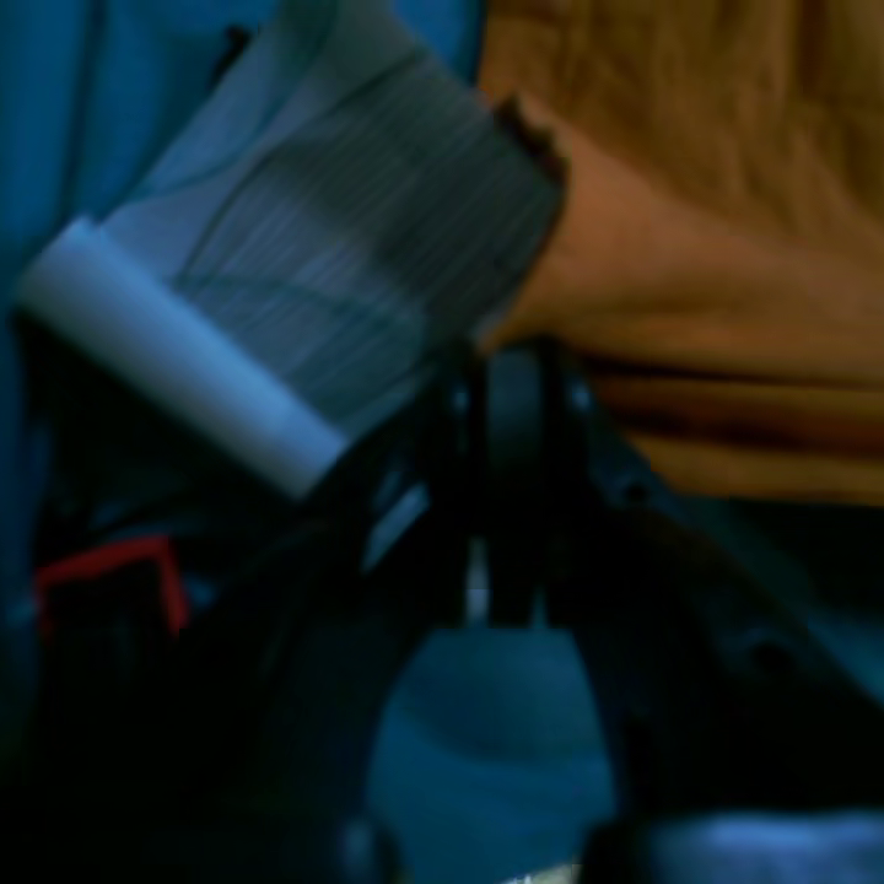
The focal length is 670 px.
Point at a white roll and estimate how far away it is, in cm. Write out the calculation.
Position in the image: (181, 355)
Edge pixels: (149, 401), (214, 325)
Size in pixels = sqrt((214 - 149)^2 + (401 - 325)^2) = 100 px
Real size: about 2.0 cm
Distance from the camera = focal length * real size / size in pixels = 670 * 2.0 / 100 = 13.4 cm
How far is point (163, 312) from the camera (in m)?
0.133
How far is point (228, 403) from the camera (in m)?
0.138
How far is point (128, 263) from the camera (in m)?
0.132
